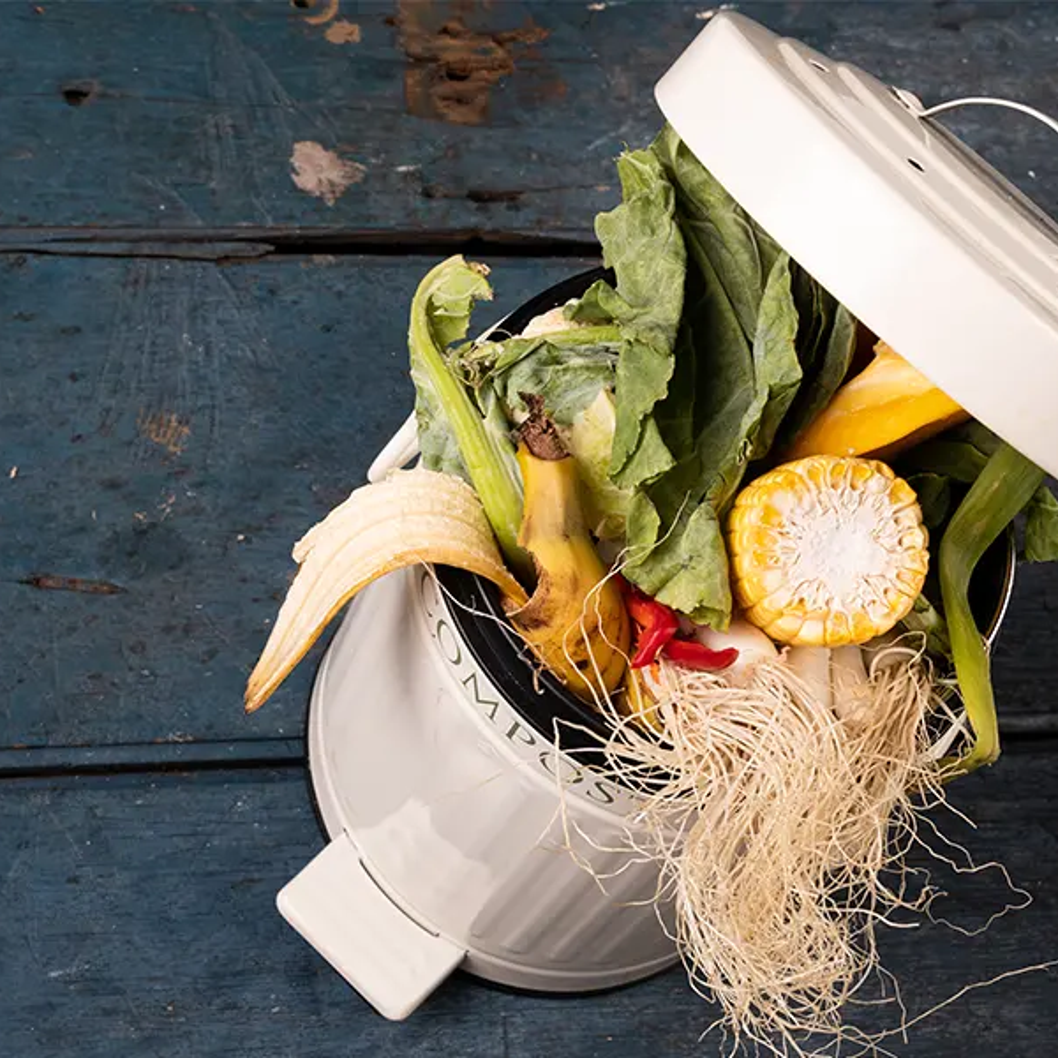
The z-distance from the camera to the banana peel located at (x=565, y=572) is 597 millimeters.
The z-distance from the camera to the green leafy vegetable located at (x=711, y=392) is 630 millimeters.
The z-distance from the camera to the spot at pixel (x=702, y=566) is 598 millimeters.
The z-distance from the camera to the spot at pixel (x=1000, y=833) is 823 millimeters.
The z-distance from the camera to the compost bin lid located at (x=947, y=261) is 539 millimeters.
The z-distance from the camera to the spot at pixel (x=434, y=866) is 703 millimeters.
